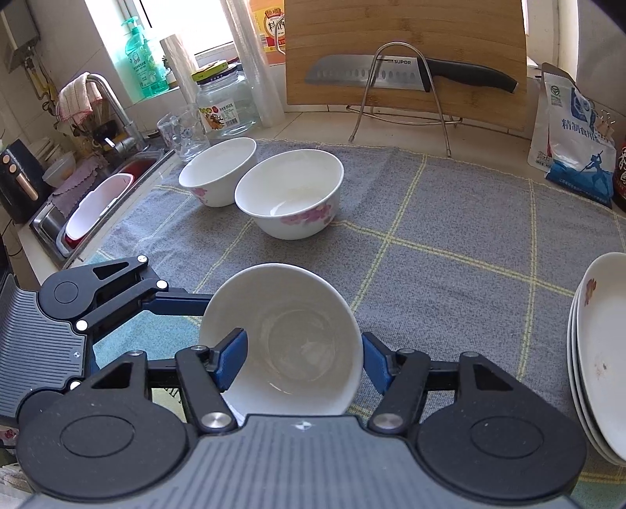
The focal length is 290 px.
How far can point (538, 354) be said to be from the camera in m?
0.164

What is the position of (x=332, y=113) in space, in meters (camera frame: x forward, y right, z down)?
(0.481, 0.054, -0.287)

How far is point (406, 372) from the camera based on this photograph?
7.9cm

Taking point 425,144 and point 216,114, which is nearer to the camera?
point 425,144

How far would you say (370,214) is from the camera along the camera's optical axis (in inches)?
11.68

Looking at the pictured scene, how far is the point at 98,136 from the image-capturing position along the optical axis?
793mm

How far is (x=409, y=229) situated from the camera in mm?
272

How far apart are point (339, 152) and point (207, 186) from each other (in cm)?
18.6

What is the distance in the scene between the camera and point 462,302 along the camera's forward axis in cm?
21.2

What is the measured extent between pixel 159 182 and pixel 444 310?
0.502 meters

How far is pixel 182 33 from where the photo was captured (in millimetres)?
404

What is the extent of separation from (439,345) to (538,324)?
0.094 m

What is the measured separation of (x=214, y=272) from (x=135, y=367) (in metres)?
0.226

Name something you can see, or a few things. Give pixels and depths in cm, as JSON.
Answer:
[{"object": "knife", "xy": [391, 71], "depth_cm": 30.3}, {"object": "board", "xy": [403, 51], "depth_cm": 27.9}]

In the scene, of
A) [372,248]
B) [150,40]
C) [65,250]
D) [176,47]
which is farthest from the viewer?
[150,40]

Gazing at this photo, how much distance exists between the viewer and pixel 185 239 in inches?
13.43

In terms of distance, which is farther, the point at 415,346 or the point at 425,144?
the point at 425,144

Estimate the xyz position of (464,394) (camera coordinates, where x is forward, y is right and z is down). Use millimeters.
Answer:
(61, 41, 32)
